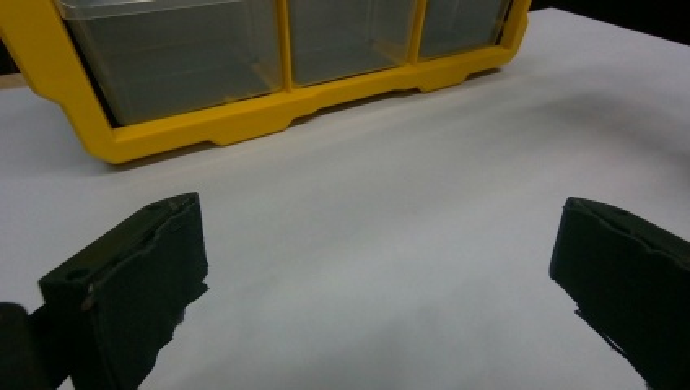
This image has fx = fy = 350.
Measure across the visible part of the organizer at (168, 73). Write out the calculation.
Physical size ~ 32.2 cm
Edges: (28, 81), (459, 81)
Apparent size = 459 - 28 = 431 px
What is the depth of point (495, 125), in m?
0.29
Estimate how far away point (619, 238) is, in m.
0.07
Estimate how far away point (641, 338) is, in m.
0.07
